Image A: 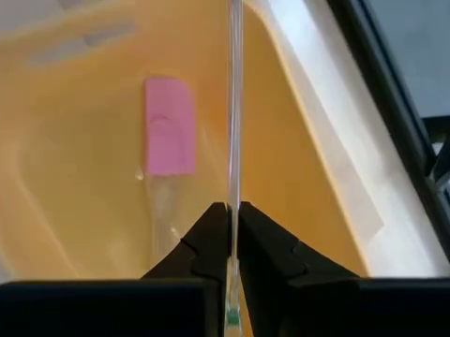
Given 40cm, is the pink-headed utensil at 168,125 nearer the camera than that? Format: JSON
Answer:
{"result": true}
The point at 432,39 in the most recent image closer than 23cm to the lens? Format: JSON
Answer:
{"result": false}
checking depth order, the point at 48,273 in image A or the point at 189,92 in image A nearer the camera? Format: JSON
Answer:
{"result": "point at 48,273 in image A"}
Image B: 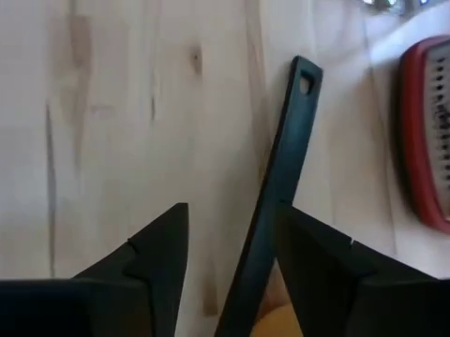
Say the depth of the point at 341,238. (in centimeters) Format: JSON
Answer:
{"result_cm": 8}
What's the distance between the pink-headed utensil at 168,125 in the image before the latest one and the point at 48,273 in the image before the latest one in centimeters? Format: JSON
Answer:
{"result_cm": 11}
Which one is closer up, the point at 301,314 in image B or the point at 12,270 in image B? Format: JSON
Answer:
{"result": "point at 301,314 in image B"}
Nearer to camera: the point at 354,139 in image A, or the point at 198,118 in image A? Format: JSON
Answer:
{"result": "point at 198,118 in image A"}
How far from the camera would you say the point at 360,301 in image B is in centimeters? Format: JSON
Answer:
{"result_cm": 6}
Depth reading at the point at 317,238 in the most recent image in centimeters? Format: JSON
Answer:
{"result_cm": 8}
